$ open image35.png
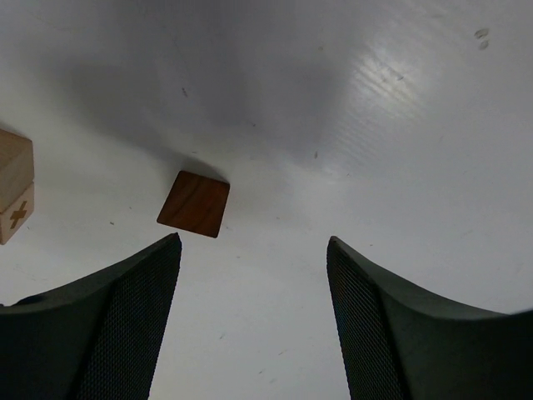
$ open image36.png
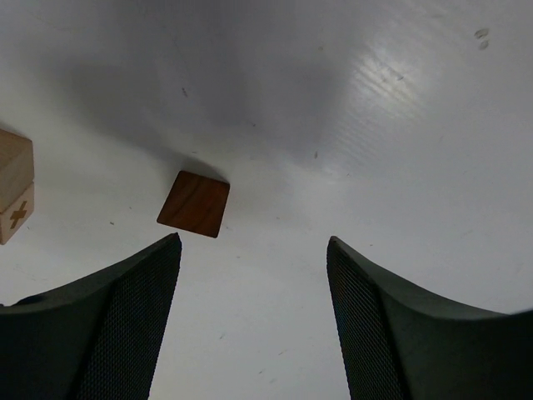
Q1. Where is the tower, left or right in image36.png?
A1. left

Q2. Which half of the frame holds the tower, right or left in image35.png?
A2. left

